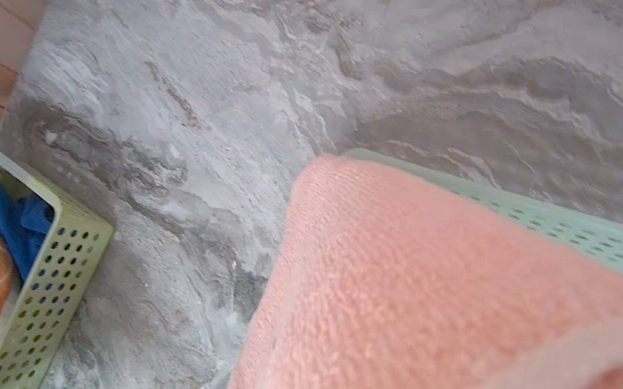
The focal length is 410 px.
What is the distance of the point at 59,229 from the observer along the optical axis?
407 mm

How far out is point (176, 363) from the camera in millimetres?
413

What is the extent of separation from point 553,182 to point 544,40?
0.12 meters

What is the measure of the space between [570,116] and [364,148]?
17.5 centimetres

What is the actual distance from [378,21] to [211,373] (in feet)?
1.23

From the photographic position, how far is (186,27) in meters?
0.51

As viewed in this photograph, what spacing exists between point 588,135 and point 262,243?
11.84 inches

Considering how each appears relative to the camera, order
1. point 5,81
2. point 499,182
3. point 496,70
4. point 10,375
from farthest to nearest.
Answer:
point 5,81 → point 10,375 → point 496,70 → point 499,182

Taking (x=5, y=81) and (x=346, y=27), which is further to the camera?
(x=5, y=81)

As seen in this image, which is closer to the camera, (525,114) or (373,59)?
(525,114)

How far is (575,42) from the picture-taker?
1.200ft

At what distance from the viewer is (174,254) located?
44.3 cm

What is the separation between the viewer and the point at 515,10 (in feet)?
1.28

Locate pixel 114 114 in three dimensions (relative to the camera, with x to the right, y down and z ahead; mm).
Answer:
(-246, -91, 514)

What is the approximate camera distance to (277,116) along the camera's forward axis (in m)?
0.44

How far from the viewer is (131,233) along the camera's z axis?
1.531ft

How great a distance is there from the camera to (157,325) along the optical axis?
1.410ft

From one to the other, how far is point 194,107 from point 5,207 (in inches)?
9.44

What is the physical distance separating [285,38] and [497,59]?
0.22m

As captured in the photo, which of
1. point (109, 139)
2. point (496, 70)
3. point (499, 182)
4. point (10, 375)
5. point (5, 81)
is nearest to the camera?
point (499, 182)

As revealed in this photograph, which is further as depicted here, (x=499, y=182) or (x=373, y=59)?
(x=373, y=59)

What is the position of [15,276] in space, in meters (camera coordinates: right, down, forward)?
(-0.339, 0.089, 0.456)

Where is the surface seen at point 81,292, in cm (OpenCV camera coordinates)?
(-26.7, 10.7, 46.1)
